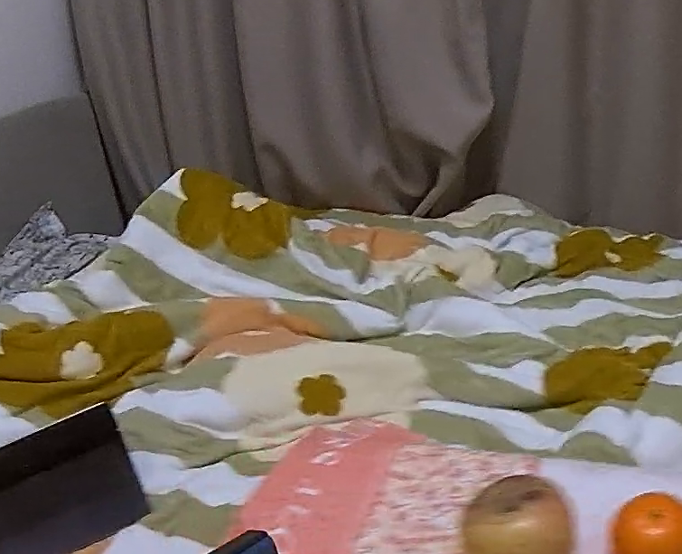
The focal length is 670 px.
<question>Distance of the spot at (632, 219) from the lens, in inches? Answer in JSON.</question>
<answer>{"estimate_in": 58.8}</answer>
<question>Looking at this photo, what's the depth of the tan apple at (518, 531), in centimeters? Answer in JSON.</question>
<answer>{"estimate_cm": 34.8}</answer>
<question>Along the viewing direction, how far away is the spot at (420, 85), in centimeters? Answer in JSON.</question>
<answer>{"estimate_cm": 140.8}</answer>
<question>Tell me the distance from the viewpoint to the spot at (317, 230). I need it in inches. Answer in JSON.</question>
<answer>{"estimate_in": 50.2}</answer>
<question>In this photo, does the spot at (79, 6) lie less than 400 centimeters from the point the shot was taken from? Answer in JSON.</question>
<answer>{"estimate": true}</answer>
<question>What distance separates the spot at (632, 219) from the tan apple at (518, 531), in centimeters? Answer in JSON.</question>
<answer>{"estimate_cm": 131.8}</answer>
